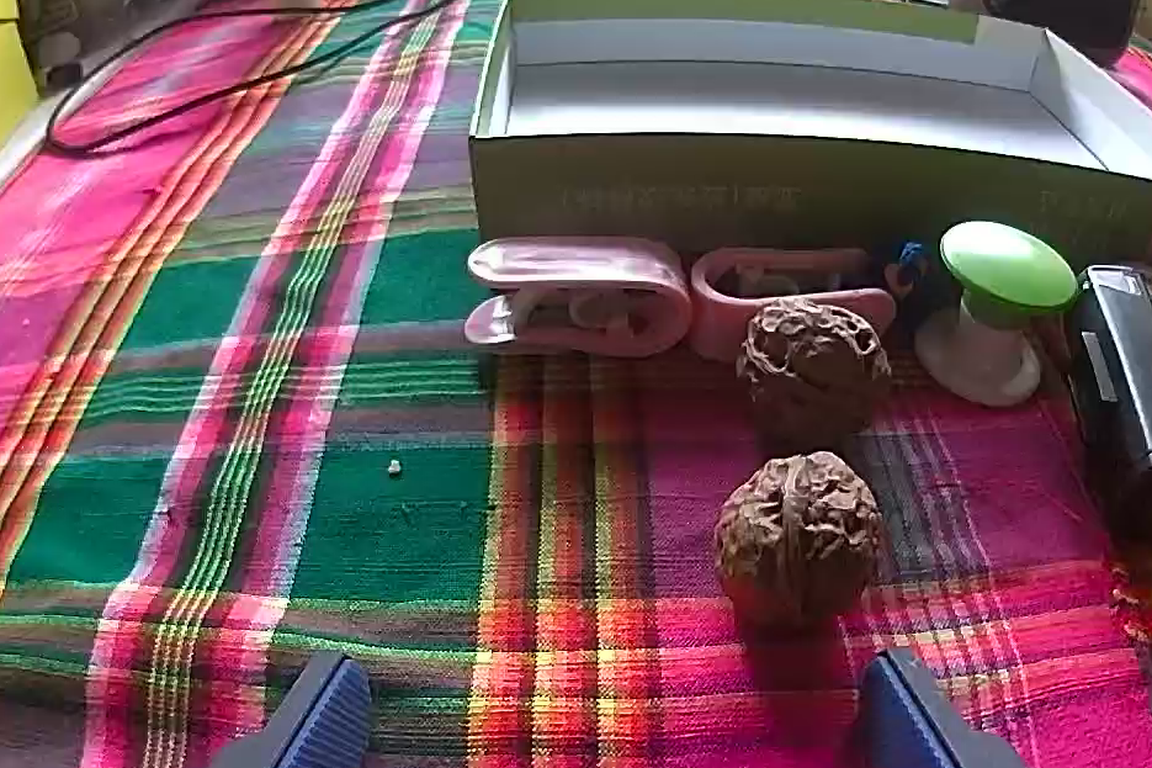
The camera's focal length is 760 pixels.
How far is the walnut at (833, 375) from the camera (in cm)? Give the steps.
Real span ≈ 2.9 cm
Edge pixels: (741, 379), (890, 373)
Span in pixels = √((890 - 741)² + (379 - 373)²) = 149 px
Distance from the camera = focal length × real span / span in pixels = 760 × 2.9 / 149 = 14.8 cm
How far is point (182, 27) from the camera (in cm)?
39.5
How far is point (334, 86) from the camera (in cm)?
28.0
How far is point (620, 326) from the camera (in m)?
0.162
